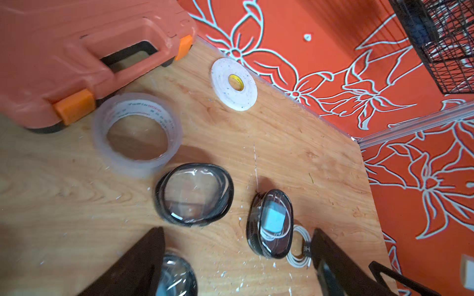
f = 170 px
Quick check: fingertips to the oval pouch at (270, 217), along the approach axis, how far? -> 13.9 cm.
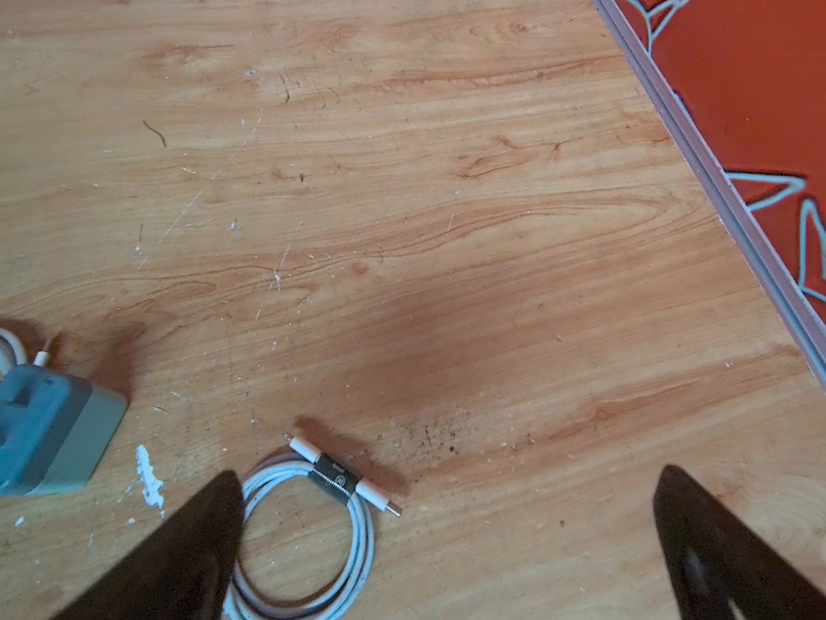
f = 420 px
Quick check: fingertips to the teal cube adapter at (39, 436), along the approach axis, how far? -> 5.1 cm.
